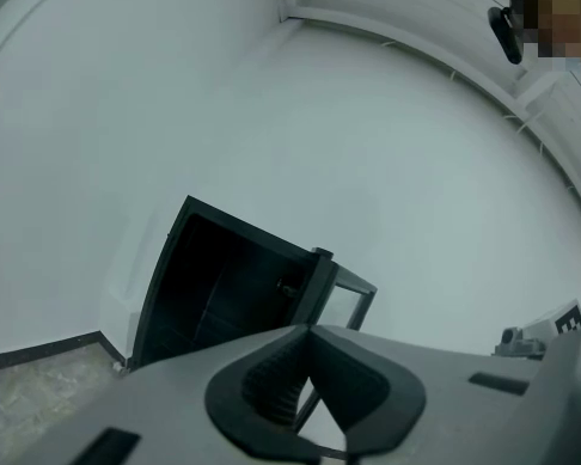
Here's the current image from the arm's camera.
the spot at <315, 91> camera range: 952 millimetres
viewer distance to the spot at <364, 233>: 761 millimetres
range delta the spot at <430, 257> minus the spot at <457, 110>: -162 millimetres
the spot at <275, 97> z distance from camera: 953 millimetres
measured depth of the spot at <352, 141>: 859 millimetres
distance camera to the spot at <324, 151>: 861 millimetres
